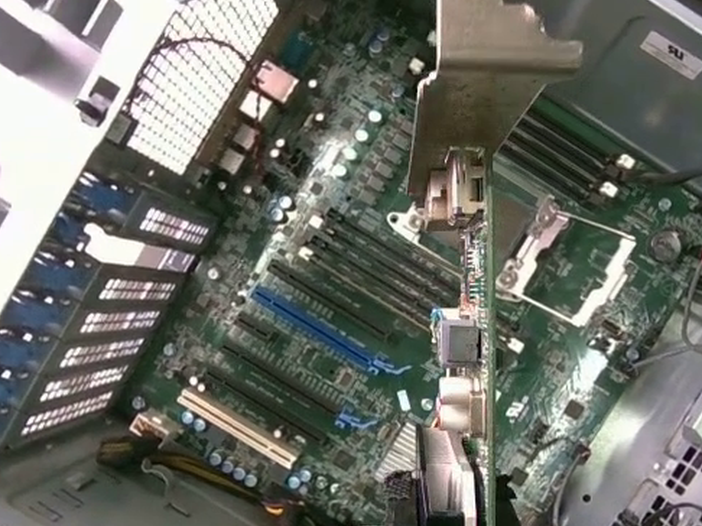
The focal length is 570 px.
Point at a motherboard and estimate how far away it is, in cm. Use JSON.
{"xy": [296, 367], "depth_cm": 37.8}
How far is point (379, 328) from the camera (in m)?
0.373
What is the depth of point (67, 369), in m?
0.293
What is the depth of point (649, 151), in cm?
36.1
